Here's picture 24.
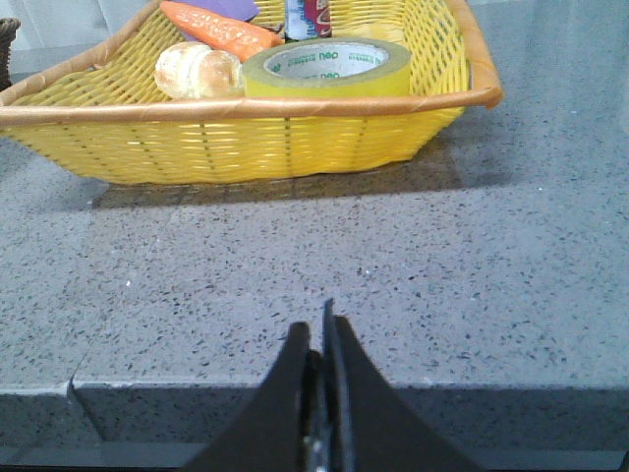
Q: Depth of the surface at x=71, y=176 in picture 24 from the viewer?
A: 34.9 cm
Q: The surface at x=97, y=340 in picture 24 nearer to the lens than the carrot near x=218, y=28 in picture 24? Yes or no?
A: yes
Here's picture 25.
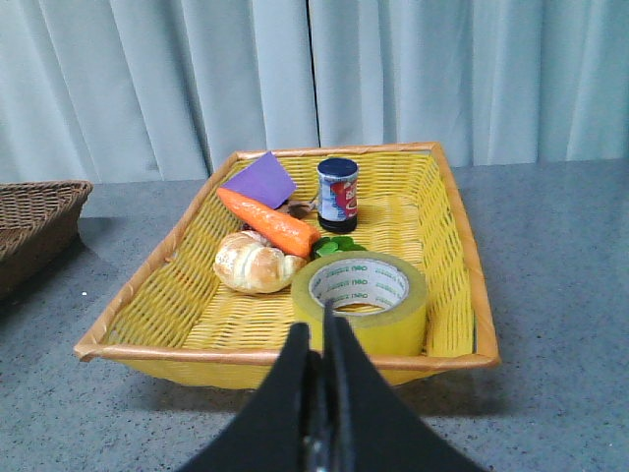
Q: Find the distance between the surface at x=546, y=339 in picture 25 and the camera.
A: 40.3 cm
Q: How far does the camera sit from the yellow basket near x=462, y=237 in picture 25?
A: 41.9 cm
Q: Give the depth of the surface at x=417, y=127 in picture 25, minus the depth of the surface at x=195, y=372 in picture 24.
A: 55.7 cm
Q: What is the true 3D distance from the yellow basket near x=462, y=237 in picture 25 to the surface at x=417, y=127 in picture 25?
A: 36.5 cm
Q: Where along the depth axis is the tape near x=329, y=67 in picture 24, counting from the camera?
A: 36.3 cm
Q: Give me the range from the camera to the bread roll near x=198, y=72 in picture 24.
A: 38.1 cm
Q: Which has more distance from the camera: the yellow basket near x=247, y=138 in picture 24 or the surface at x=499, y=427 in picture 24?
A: the yellow basket near x=247, y=138 in picture 24
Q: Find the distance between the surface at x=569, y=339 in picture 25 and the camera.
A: 40.1 cm
